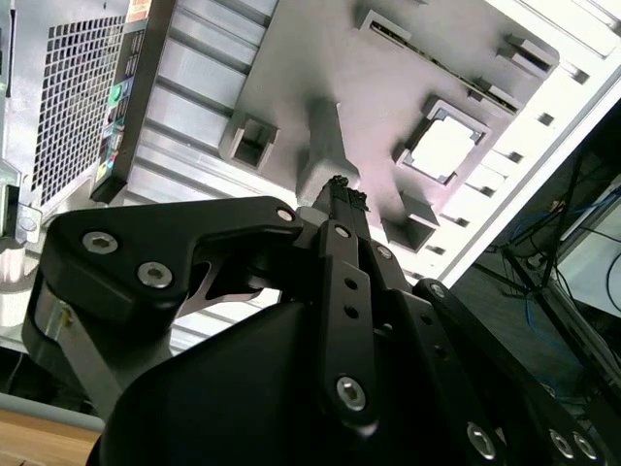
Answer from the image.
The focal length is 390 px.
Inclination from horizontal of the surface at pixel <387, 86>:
1°
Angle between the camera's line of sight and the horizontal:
57°
